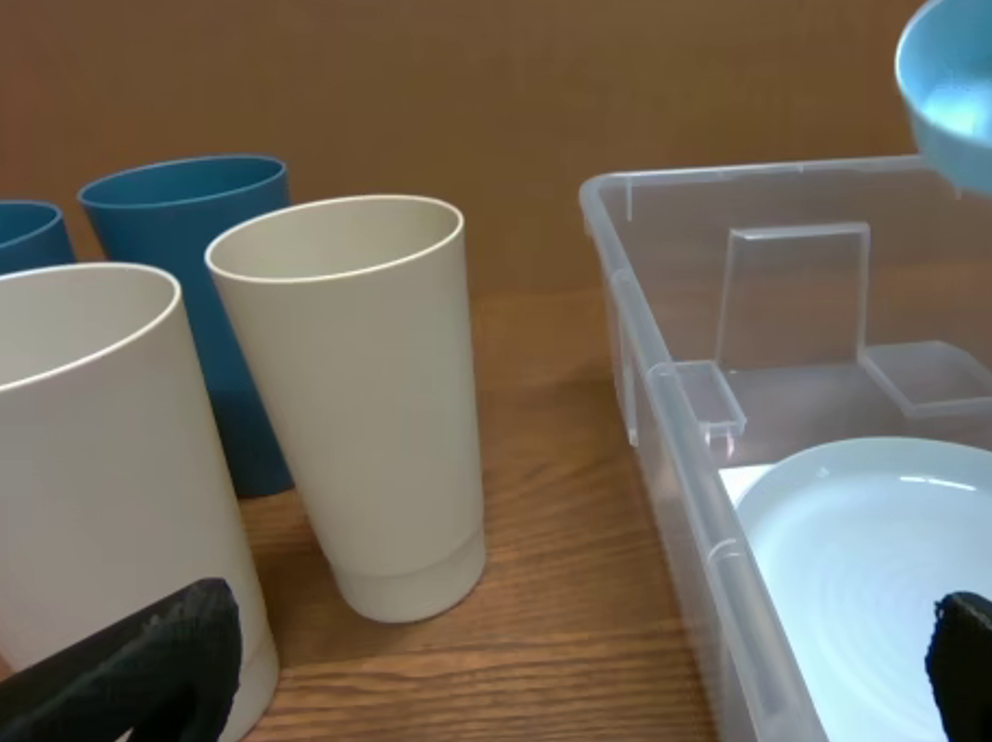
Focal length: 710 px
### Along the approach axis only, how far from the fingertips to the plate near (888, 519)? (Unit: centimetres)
Approximately 19.0 cm.

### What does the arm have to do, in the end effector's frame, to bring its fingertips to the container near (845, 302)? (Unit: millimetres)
The hand-frame displacement from the fingertips to the container near (845, 302) is 168 mm to the right, 95 mm down and 369 mm forward.

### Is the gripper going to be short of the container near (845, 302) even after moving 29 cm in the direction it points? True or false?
true

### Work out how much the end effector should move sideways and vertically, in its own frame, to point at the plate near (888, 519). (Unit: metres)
To line the gripper up with the plate near (888, 519) in its own frame, it should move 0.138 m to the right and 0.134 m down.

